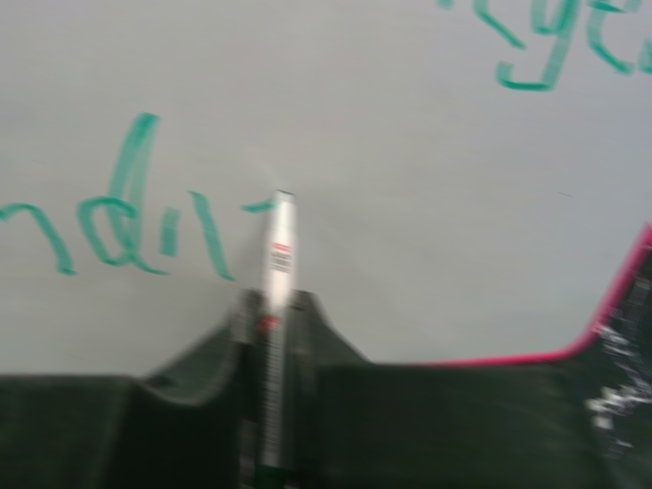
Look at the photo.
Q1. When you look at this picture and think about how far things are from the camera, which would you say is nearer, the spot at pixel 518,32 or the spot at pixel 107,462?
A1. The spot at pixel 107,462

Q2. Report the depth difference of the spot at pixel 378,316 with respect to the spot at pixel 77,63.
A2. 9.8 centimetres

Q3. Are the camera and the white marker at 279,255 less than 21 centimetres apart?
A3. Yes

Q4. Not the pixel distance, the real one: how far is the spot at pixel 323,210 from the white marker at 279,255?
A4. 5.4 centimetres

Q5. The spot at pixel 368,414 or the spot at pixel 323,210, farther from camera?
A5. The spot at pixel 323,210

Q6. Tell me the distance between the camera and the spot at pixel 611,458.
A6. 30.3 centimetres

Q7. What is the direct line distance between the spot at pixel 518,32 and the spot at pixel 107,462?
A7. 20.3 centimetres

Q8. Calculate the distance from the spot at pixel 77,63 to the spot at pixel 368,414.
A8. 17.2 centimetres

